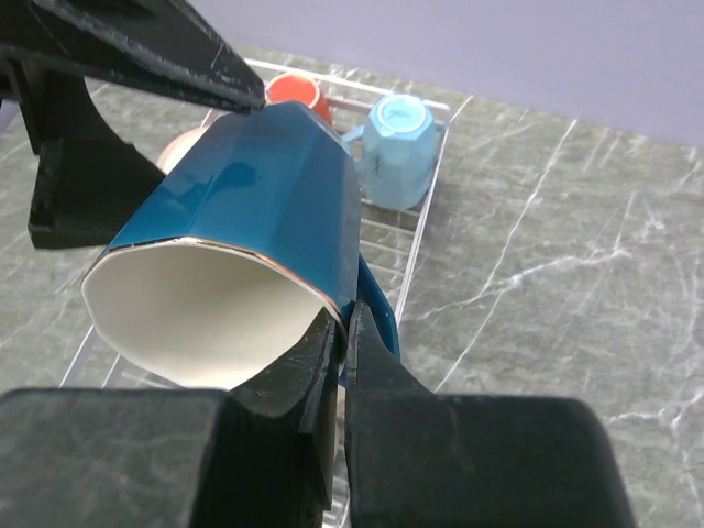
> How much greater is the camera distance to the spot at [622, 393] than to the spot at [284, 128]?
296mm
> How much greater is the camera distance to the spot at [415, 199] than to the spot at [101, 317]?
354mm
> How much greater is the camera distance to the spot at [602, 175] than to the spot at [332, 334]?
458mm
> How far is the spot at [51, 381] from me, looking through this camera?
471mm
> From the spot at [101, 317], how far is the spot at [602, 175]?
611mm
> Checking: how far is the spot at [332, 334] from the spot at [284, 128]?
89mm
